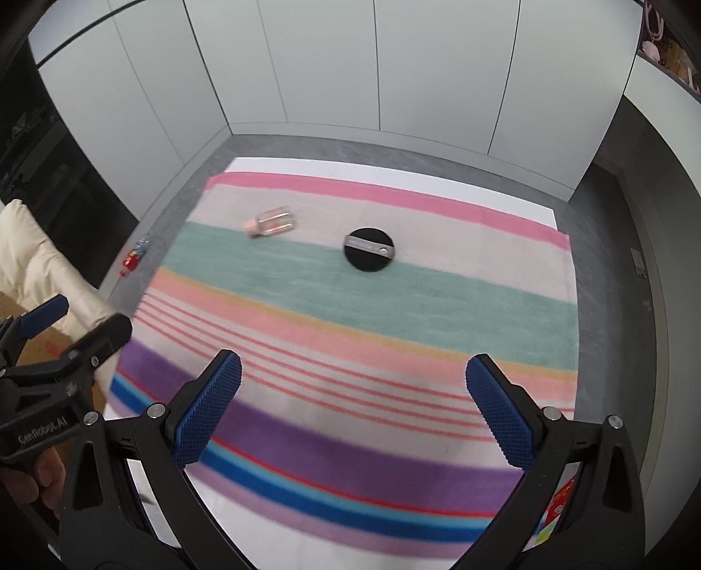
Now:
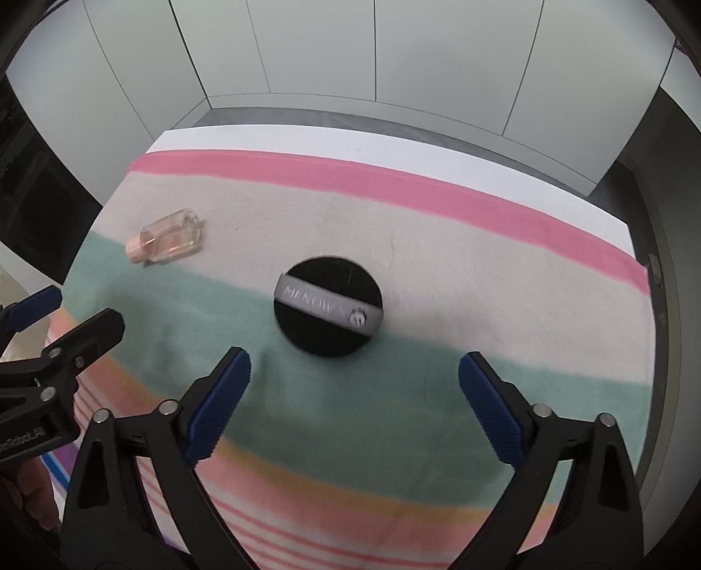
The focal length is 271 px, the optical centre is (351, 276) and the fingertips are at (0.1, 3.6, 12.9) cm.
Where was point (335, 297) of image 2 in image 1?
[373, 243]
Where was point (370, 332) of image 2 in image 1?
[390, 257]
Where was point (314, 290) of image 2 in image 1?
[363, 241]
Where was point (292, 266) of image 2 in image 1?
[351, 232]
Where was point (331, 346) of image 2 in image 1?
[372, 266]
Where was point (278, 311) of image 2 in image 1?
[346, 250]
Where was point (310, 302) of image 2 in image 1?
[362, 245]
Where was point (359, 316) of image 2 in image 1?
[384, 249]
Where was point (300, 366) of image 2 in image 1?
[357, 276]
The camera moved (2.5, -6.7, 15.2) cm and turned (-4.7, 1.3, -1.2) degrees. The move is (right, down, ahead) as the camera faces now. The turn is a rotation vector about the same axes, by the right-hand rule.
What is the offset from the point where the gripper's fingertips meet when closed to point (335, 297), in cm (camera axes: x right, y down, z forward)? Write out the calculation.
Match in image 1: (373, 243)
Lens distortion: small
With the camera's turn undone = (373, 243) rotated by (4.7, -1.3, 1.2) degrees = (368, 221)
Parallax in y = 221 - 297 = -76 px
Pixels from centre = 221 - 276 = -55 px
Depth = (focal length × move down - pixels from centre × move ahead) / parallax = (271 × (-6.7) - (-55) × 15.2) / (-76) = (-1815.7 - (-836)) / (-76) = -979.7 / (-76) = 12.9 cm
Right of the camera = (x - centre x) × depth / focal length = (335 - 351) × 12.9 / 271 = -0.8 cm
Down from the camera = (y - centre y) × depth / focal length = (297 - 276) × 12.9 / 271 = 1.0 cm
Offset = (right, down, depth) - fingertips = (-0.8, 1.0, 12.9) - (0.1, 3.6, 12.9) = (-0.9, -2.6, 0.0) cm
Would the fingertips close on that exact spot? no
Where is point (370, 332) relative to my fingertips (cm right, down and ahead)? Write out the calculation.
Match in image 1: (390, 257)
Lens distortion: small
With the camera's turn undone = (390, 257) rotated by (4.7, -1.3, 1.2) degrees = (385, 235)
Parallax in y = 235 - 332 = -97 px
Pixels from centre = 235 - 276 = -41 px
Depth = (focal length × move down - pixels from centre × move ahead) / parallax = (271 × (-6.7) - (-41) × 15.2) / (-97) = (-1815.7 - (-623.2)) / (-97) = -1192.5 / (-97) = 12.3 cm
Right of the camera = (x - centre x) × depth / focal length = (370 - 351) × 12.3 / 271 = 0.9 cm
Down from the camera = (y - centre y) × depth / focal length = (332 - 276) × 12.3 / 271 = 2.5 cm
Offset = (right, down, depth) - fingertips = (0.9, 2.5, 12.3) - (0.1, 3.6, 12.9) = (0.8, -1.1, -0.6) cm
Would the fingertips close on that exact spot? maybe
